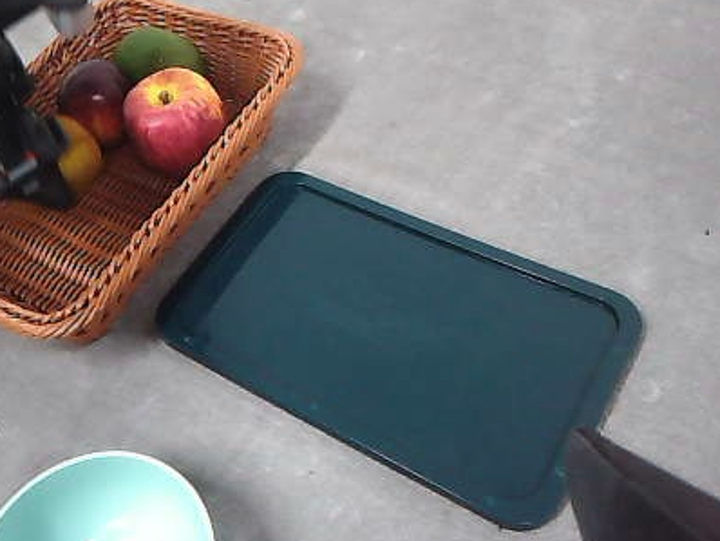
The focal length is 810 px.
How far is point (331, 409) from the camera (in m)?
0.474
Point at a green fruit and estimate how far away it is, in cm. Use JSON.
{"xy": [152, 51], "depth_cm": 60.2}
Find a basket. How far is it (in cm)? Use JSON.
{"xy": [17, 254], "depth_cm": 57.7}
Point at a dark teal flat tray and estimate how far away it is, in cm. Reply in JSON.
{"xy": [398, 337], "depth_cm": 49.7}
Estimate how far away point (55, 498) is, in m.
0.418
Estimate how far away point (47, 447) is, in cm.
49.0
